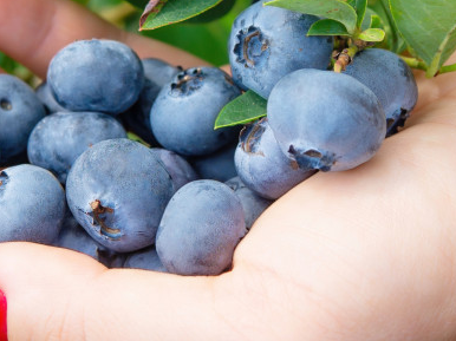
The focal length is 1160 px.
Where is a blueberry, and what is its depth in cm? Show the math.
Position in the image: (325, 119)
Opposite edges: (271, 97), (382, 143)
Size in pixels = sqrt((382 - 271)**2 + (143 - 97)**2) = 120 px
Real size ~ 1.7 cm
Depth = focal length * real size / size in pixels = 1160 * 1.7 / 120 = 16.4 cm
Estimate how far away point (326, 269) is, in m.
0.165
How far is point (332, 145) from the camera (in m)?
0.164
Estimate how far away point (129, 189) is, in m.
0.183
